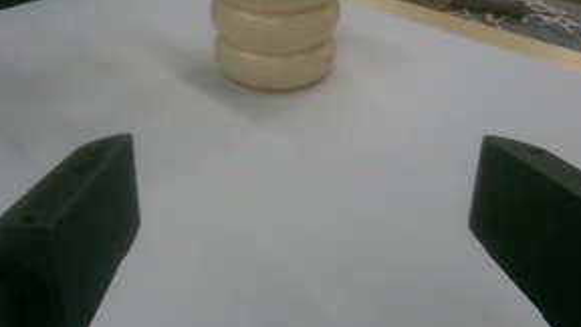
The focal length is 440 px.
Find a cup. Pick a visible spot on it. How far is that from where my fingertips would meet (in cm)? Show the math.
Where the fingertips would meet: at (298, 152), depth: about 11.2 cm
Cup: at (275, 11), depth: about 30.8 cm
Ahead = object depth - fingertip depth = 30.8 - 11.2 = 19.6 cm
Right of the fingertips: about -0.1 cm
Down from the fingertips: about -8.8 cm
Straight-line distance = sqrt(ahead^2 + right^2 + down^2) = sqrt(19.6^2 + (-0.1)^2 + (-8.8)^2) = 21.5 cm
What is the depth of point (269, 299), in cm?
20.7
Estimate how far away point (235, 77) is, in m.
0.352
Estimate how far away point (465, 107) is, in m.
0.335
